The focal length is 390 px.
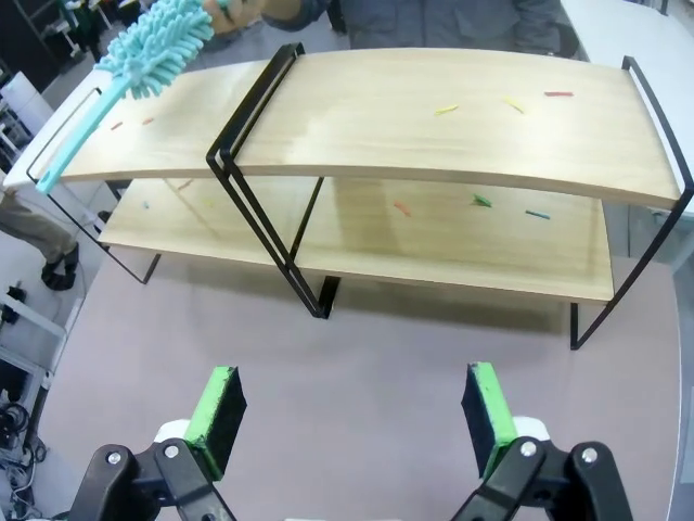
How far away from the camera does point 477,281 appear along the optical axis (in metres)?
0.429

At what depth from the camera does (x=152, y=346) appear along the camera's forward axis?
673 millimetres

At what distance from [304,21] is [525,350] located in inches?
26.78

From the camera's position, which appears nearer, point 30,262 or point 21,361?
point 21,361

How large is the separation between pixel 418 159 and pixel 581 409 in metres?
0.436

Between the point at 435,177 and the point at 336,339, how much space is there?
14.60 inches

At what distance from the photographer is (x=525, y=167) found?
273 millimetres

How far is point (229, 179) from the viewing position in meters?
0.358

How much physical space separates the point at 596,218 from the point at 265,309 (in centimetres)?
53.5

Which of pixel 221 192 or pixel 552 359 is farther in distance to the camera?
pixel 221 192

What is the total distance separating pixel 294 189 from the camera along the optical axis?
0.571 metres

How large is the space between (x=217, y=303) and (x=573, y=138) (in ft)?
2.026

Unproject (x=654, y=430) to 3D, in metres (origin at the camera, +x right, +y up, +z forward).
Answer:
(0.456, -0.240, 0.414)

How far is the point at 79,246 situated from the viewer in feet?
6.866

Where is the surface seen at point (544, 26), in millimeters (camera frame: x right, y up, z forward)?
(416, 508, 635)

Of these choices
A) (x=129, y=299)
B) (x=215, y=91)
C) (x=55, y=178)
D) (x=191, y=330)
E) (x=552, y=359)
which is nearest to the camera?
(x=55, y=178)

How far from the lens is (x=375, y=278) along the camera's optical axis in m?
0.465

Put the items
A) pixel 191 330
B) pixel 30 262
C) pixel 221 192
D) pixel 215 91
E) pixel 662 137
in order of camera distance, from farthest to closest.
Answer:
1. pixel 30 262
2. pixel 191 330
3. pixel 221 192
4. pixel 215 91
5. pixel 662 137

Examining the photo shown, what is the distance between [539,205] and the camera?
46.3 cm

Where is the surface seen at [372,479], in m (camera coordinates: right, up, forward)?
(0.035, -0.292, 0.489)

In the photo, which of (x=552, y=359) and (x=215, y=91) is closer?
(x=215, y=91)

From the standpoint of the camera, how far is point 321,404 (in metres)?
0.560

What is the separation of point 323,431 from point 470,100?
0.470m
